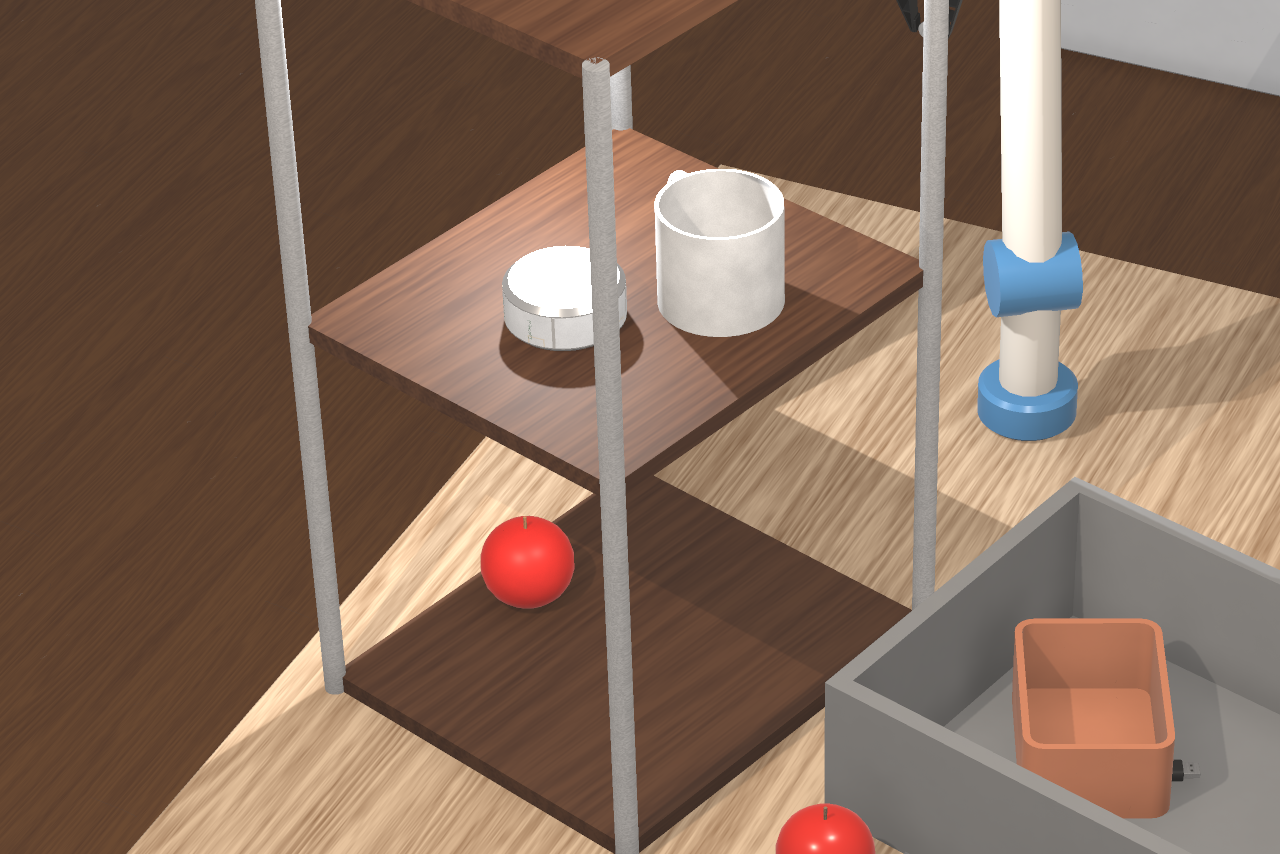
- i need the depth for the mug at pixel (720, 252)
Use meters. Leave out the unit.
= 2.53
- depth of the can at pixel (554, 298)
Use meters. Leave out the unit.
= 2.55
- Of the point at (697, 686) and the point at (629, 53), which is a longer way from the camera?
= point at (697, 686)
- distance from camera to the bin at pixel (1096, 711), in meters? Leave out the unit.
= 2.74
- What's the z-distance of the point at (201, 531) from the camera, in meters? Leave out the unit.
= 3.99
